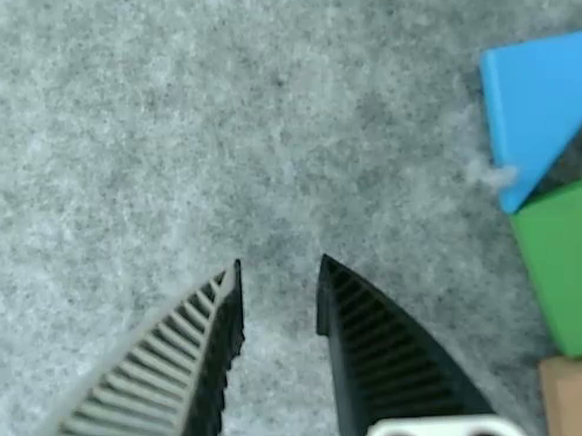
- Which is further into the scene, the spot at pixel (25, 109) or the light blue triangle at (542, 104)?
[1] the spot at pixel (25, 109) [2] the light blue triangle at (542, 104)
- [1]
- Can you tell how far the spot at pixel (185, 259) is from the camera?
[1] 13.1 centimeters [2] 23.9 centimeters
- [1]
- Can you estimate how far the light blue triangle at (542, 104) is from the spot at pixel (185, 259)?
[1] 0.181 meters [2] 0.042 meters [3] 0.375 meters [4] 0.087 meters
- [4]
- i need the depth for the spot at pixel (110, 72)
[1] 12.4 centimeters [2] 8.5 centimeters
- [1]
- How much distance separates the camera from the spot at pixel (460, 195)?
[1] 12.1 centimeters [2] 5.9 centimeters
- [1]
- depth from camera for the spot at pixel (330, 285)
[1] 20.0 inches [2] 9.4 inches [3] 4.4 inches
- [3]
